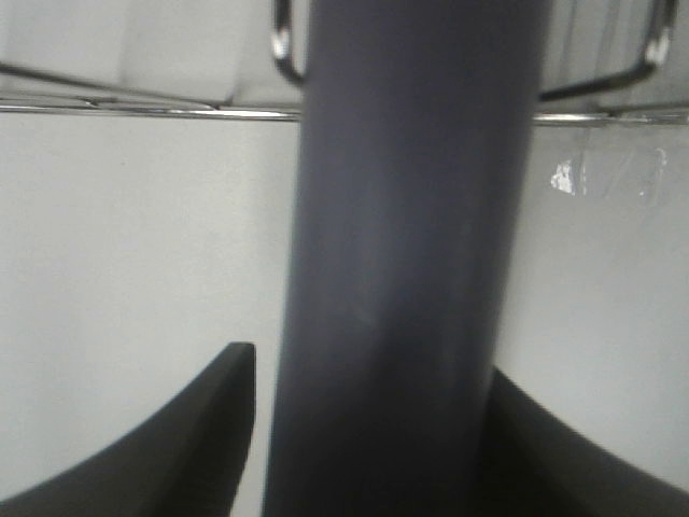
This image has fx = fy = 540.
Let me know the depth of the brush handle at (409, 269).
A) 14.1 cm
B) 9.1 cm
B) 9.1 cm
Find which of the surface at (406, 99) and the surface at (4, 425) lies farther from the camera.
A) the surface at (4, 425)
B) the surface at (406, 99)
A) the surface at (4, 425)
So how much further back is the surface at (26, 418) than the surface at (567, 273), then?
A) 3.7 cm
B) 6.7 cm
A) 3.7 cm
